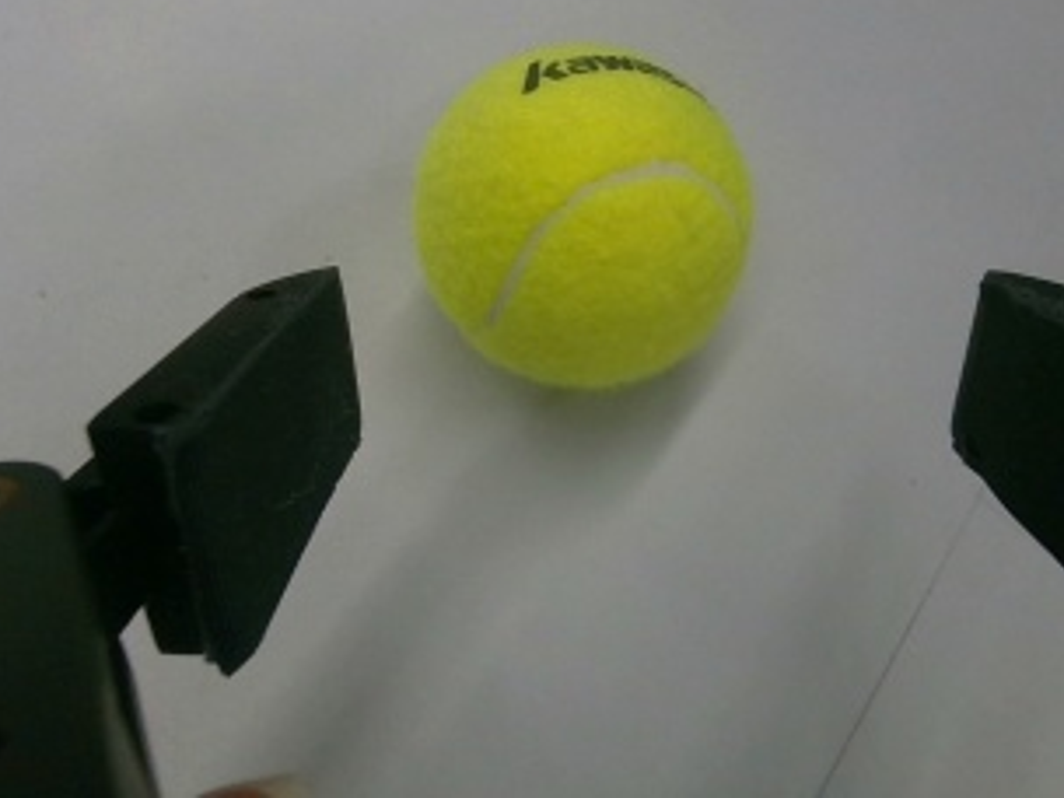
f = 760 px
Query: How much jaw opening does the yellow-green tennis ball require?
Result: About 6.1 centimetres.
